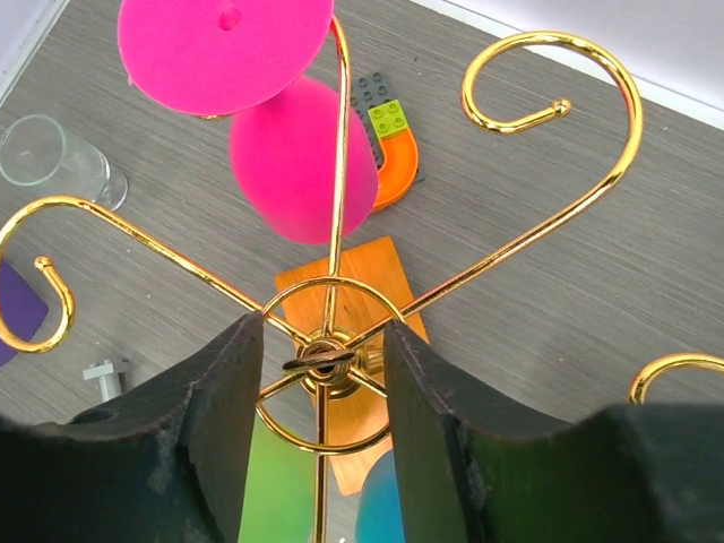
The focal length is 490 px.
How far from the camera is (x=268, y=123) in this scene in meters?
0.221

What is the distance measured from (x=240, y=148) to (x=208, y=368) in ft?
0.506

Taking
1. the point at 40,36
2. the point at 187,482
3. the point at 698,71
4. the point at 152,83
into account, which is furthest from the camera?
the point at 40,36

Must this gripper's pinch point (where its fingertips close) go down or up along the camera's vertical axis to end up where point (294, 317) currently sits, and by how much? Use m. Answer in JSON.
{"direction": "down", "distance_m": 0.026}

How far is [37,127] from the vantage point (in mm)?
422

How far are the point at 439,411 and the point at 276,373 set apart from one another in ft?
1.370

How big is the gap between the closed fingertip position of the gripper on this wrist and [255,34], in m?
0.098

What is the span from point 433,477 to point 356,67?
51.4cm

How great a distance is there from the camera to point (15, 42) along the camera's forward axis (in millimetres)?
605

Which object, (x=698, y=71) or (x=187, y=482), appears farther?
(x=698, y=71)

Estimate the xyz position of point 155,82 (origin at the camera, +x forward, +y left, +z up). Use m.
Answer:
(0.158, 0.069, 0.063)

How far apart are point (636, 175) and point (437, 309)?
23.0 cm

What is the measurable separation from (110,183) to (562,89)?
0.469 m

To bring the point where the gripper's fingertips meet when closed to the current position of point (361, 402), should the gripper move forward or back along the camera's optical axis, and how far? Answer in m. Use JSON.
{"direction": "forward", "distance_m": 0.299}

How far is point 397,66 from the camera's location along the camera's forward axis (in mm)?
520

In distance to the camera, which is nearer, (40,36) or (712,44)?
(712,44)

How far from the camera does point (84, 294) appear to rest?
504mm

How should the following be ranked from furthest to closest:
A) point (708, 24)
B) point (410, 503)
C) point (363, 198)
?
point (708, 24) > point (363, 198) > point (410, 503)

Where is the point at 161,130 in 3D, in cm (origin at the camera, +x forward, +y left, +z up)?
(52.9, 22.4, 15.7)

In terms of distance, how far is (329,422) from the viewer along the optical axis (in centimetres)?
44.7

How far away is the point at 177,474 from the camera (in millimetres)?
65

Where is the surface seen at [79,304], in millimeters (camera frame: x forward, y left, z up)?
(503, 303, -36)

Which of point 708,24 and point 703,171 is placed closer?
point 708,24

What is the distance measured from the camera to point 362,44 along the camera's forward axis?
527 millimetres

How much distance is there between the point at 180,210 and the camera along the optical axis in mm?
512

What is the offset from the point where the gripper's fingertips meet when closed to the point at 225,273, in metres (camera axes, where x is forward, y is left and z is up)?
(0.348, 0.128, 0.016)

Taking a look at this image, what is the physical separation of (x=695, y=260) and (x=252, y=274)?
1.374ft
